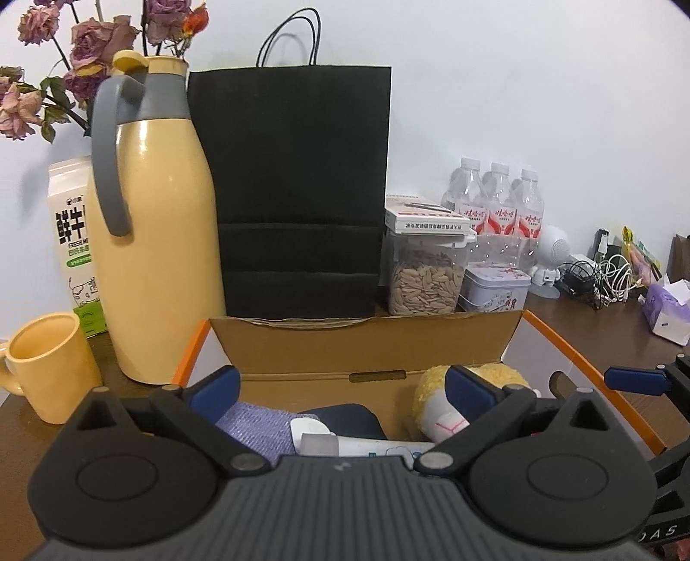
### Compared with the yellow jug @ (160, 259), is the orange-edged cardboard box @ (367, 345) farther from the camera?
yes

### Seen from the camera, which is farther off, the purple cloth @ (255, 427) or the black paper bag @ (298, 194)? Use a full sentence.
Between the purple cloth @ (255, 427) and the black paper bag @ (298, 194), the greater distance from the camera belongs to the black paper bag.

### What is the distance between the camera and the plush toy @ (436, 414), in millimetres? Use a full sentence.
In camera coordinates, the plush toy @ (436, 414) has a depth of 174 mm.

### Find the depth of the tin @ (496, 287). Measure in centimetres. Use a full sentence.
The distance from the camera to the tin @ (496, 287) is 42.4 cm.

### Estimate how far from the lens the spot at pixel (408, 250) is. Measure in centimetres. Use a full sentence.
In camera coordinates, the spot at pixel (408, 250) has a depth of 40.1 cm.

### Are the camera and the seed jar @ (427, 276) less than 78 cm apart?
yes

